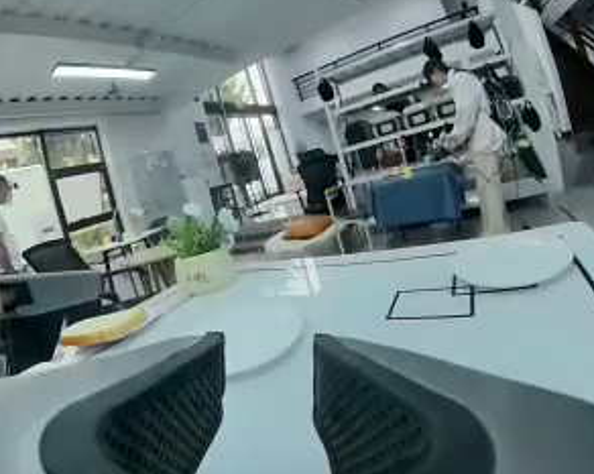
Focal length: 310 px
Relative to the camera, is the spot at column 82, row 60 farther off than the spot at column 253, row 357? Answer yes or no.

Yes.

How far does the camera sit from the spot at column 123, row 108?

Around 3.97 metres.

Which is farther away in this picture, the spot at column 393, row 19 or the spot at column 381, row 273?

The spot at column 393, row 19.

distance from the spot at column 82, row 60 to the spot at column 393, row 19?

Around 6.66 metres.

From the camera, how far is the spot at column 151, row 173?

Around 4.22 metres.

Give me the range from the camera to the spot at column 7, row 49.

Around 1.77 metres.

